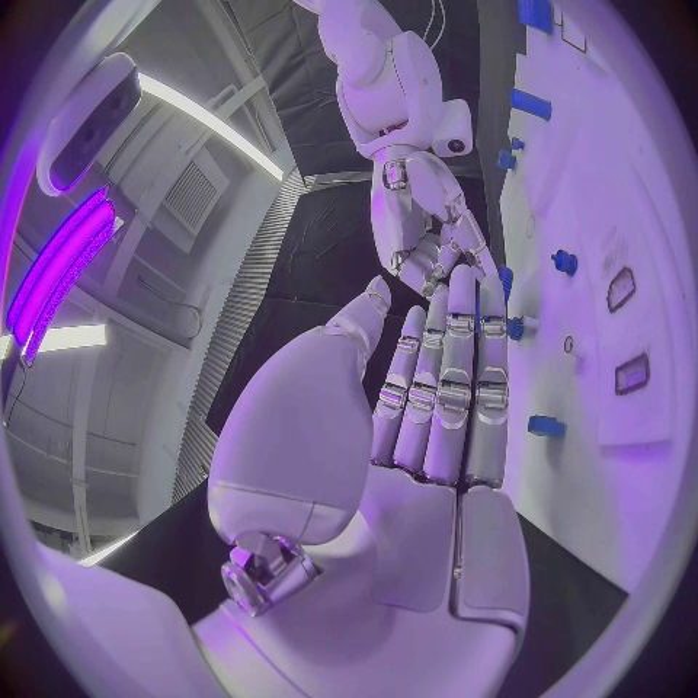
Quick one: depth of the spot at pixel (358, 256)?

Looks like 97 cm.

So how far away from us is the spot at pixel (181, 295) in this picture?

That's 156 cm.

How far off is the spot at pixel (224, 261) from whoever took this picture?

Maybe 162 cm.

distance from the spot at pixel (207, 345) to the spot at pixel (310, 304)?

approx 112 cm

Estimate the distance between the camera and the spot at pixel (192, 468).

Approximately 121 cm.

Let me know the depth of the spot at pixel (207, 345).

Somewhere near 144 cm.

